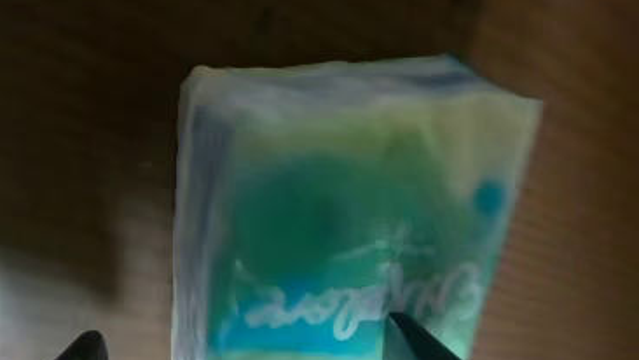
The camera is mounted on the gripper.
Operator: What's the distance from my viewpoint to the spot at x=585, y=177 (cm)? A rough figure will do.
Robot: 15cm
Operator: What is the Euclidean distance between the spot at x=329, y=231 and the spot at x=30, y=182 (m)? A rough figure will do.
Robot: 0.05m
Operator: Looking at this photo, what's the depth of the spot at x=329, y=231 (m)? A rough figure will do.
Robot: 0.08m
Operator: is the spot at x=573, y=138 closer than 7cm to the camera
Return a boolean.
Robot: False
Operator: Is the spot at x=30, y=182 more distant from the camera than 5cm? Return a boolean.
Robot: True
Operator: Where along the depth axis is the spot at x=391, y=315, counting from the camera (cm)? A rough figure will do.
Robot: 10cm
